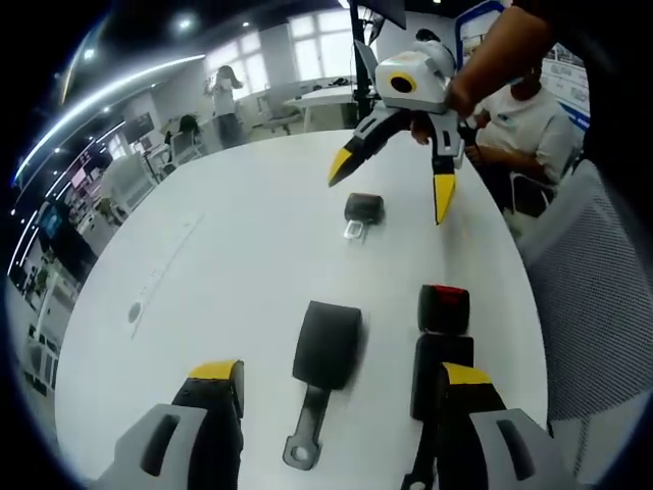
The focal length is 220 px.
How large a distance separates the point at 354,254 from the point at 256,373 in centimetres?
18.0

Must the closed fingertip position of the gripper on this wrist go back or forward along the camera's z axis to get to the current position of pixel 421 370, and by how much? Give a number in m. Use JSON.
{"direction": "forward", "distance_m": 0.035}

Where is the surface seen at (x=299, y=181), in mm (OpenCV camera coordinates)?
(-76, -164, 416)

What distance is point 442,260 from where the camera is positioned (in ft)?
0.811

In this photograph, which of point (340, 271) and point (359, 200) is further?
point (359, 200)

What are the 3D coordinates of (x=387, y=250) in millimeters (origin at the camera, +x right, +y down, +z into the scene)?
(64, -14, 269)

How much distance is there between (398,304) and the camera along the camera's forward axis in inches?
8.66

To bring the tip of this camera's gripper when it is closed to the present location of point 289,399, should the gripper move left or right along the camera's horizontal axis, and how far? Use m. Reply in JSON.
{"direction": "left", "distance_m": 0.048}

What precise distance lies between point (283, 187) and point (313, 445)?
16.57 inches

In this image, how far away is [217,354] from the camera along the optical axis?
203 mm

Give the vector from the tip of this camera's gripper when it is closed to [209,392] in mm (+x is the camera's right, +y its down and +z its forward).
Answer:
(-57, -4, -49)

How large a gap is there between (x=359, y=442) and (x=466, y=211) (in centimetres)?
34.5

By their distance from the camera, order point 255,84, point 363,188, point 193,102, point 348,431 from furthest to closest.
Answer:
point 255,84 > point 193,102 > point 363,188 > point 348,431

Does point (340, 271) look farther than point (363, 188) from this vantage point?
No

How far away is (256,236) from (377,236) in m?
0.183

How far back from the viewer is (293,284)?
9.99 inches

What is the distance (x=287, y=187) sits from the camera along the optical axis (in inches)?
16.01

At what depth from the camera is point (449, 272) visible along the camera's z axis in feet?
0.773

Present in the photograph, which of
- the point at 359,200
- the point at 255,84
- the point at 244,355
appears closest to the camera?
the point at 244,355

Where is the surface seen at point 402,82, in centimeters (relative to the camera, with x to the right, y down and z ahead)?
(6.7, -18.4, 15.8)

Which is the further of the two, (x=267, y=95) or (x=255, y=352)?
(x=267, y=95)

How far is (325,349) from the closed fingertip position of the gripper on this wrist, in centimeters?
6.0

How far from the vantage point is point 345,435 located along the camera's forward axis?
0.143 meters

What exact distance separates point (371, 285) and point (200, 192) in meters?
0.527

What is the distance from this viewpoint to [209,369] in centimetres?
8.3

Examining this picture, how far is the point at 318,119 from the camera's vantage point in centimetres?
178.2

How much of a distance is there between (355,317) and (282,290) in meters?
0.105
